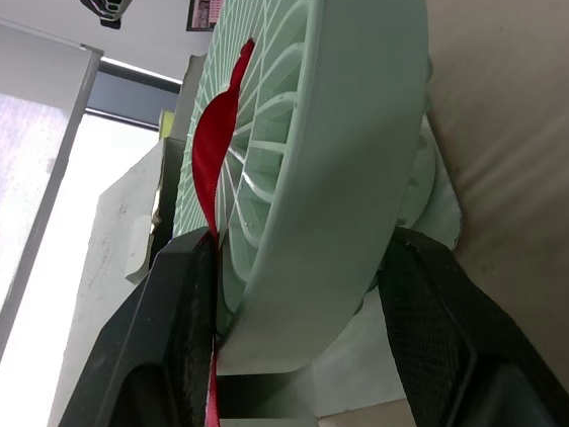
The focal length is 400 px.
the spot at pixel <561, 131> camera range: 10 centimeters
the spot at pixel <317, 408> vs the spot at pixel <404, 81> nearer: the spot at pixel <404, 81>
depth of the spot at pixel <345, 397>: 16 centimeters
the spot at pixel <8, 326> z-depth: 96 centimeters
